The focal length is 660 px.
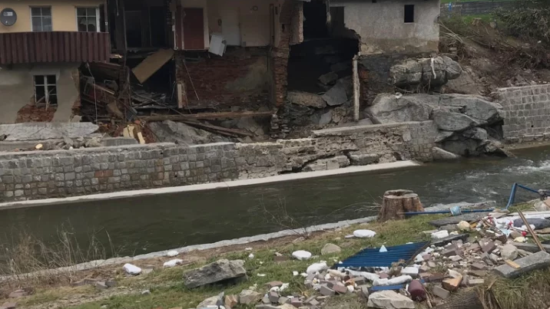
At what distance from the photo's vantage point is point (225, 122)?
20.8 meters

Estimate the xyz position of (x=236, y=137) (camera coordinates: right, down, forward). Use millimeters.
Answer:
(-1127, -515, 19979)

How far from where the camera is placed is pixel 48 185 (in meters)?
16.4

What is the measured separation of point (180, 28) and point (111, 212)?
730 cm

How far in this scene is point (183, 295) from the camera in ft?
23.6

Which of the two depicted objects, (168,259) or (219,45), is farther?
(219,45)

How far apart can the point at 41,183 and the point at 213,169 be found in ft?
13.6

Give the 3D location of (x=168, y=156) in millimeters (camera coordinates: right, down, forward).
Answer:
(-2693, 27, 17133)

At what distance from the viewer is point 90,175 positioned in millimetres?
16625

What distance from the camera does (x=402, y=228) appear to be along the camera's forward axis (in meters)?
8.79

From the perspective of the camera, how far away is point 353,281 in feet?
22.0

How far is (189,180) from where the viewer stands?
1740 centimetres

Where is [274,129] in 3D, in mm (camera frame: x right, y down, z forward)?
(-3, -768, 20567)

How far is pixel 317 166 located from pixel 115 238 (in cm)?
690

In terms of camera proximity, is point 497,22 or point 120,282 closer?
point 120,282

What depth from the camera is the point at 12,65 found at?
722 inches

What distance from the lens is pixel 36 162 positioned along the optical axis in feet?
53.5

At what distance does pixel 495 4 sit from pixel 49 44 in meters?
18.9

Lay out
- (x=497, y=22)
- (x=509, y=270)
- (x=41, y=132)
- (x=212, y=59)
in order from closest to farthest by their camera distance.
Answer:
(x=509, y=270), (x=41, y=132), (x=212, y=59), (x=497, y=22)

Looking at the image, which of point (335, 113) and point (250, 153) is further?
point (335, 113)

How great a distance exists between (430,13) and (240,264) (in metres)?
16.5

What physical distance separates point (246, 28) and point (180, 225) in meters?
9.26

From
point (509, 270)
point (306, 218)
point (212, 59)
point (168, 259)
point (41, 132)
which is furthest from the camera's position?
point (212, 59)
